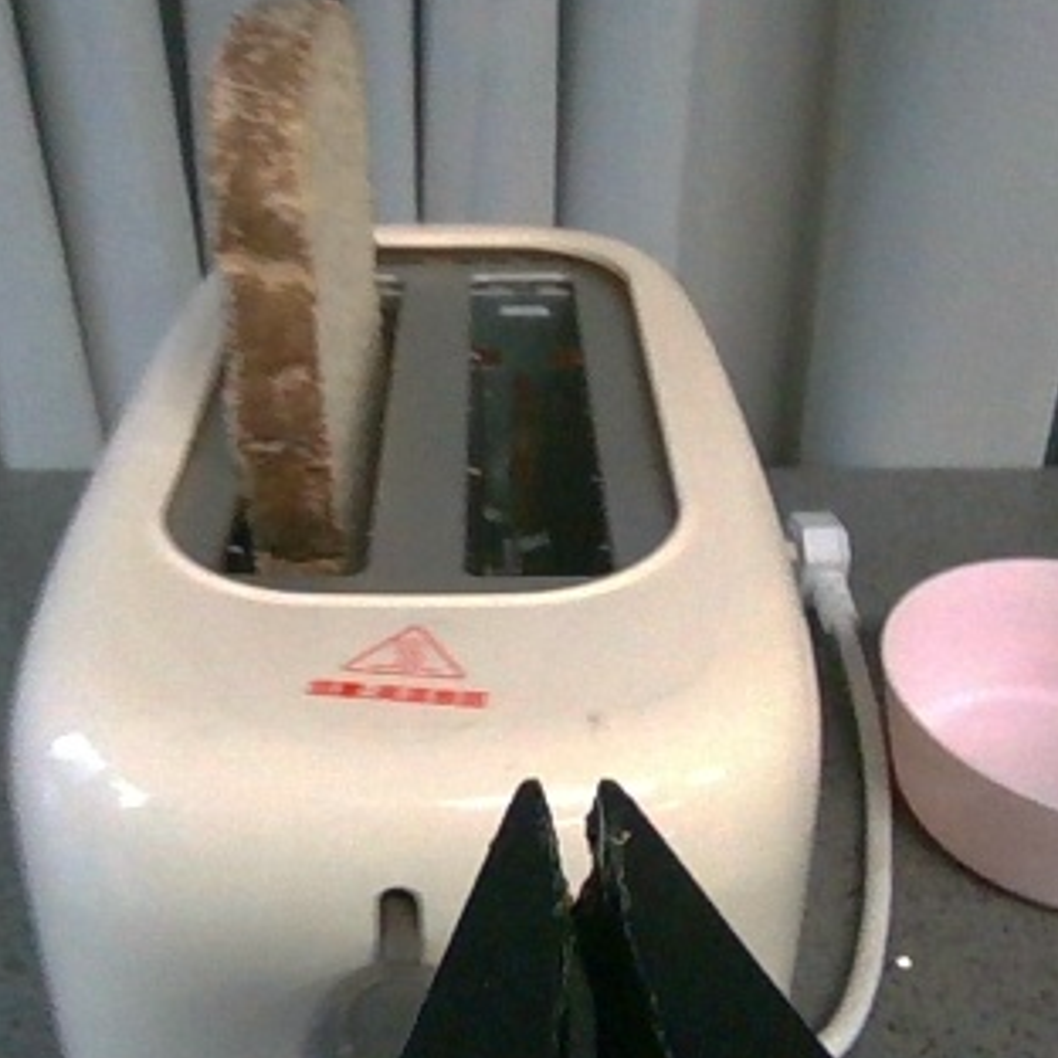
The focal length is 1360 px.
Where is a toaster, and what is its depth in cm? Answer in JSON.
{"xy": [266, 768], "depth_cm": 17.5}
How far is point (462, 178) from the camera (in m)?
0.49
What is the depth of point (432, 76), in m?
0.47
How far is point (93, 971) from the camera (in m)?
0.19
